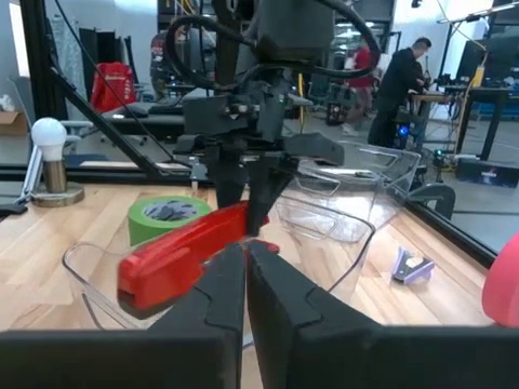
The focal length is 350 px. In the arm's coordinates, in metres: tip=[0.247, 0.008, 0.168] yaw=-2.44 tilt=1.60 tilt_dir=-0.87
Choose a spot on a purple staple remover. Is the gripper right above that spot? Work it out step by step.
Purple staple remover: pixel (407, 271)
Where the gripper would land: below the picture
Gap right in the picture ≈ 0.239 m
Gap up in the picture ≈ 0.288 m
Picture right, in the arm's axes = (cos(yaw), sin(yaw)) = (cos(-2.44), sin(-2.44)) = (-0.764, -0.645)
Picture up, in the arm's axes = (-sin(yaw), cos(yaw)) = (0.645, -0.764)
Move = gap right × picture right + gap up × picture up = 0.239 × (-0.764, -0.645) + 0.288 × (0.645, -0.764) = (0.003, -0.374) m
New position = tip + move = (0.247, 0.008) + (0.003, -0.374) = (0.250, -0.366) m
Distance to move = √(0.003² + (-0.374)²) = 0.374 m
Lined up (within 0.02 m)? 0.374 ≥ 0.02, so no
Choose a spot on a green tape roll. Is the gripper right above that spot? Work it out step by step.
Green tape roll: pixel (159, 214)
Where the gripper would land: below the picture
Gap right in the picture ≈ -0.083 m
Gap up in the picture ≈ 0.366 m
Picture right, in the arm's axes = (cos(yaw), sin(yaw)) = (cos(-2.44), sin(-2.44)) = (-0.764, -0.645)
Picture up, in the arm's axes = (-sin(yaw), cos(yaw)) = (0.645, -0.764)
Move = gap right × picture right + gap up × picture up = -0.083 × (-0.764, -0.645) + 0.366 × (0.645, -0.764) = (0.299, -0.226) m
New position = tip + move = (0.247, 0.008) + (0.299, -0.226) = (0.546, -0.218) m
Distance to move = √(0.299² + (-0.226)²) = 0.375 m
Lined up (within 0.02 m)? 0.375 ≥ 0.02, so no
